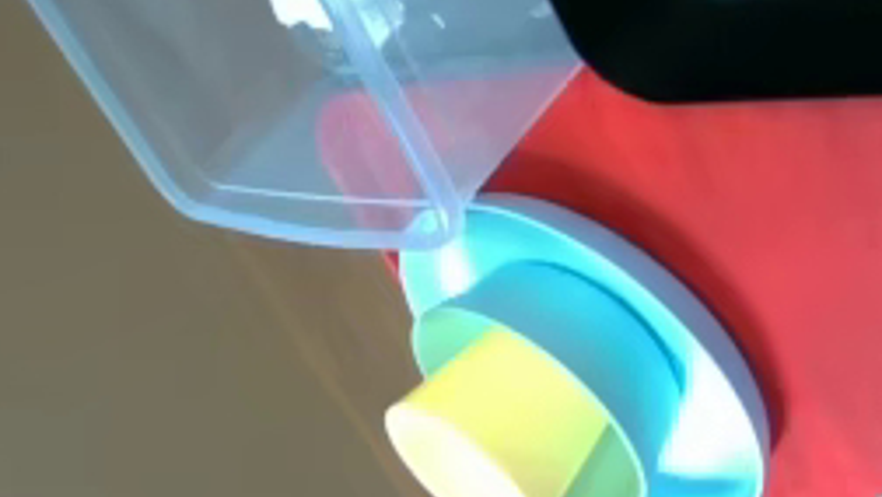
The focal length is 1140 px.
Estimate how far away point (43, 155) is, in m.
0.68
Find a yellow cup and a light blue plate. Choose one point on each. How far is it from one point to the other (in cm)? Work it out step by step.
Yellow cup: at (502, 421), depth ≈ 43.3 cm
Light blue plate: at (712, 463), depth ≈ 46.6 cm
Offset across the image ≈ 9.6 cm
Depth offset = 46.6 - 43.3 = 3.3 cm
Distance = √(offset across the image² + depth offset²) = √(9.6² + 3.3²) = 10.2 cm
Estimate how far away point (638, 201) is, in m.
0.41
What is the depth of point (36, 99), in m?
0.68
